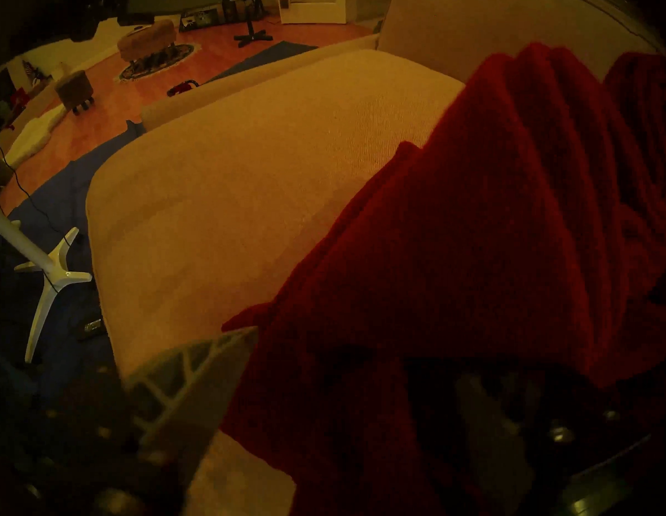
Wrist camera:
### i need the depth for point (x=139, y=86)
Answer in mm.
2126 millimetres

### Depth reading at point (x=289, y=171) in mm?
310 millimetres

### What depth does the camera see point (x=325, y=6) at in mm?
2505 millimetres

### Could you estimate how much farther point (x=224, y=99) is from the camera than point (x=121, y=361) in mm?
219 millimetres

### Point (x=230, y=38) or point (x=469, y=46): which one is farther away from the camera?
point (x=230, y=38)

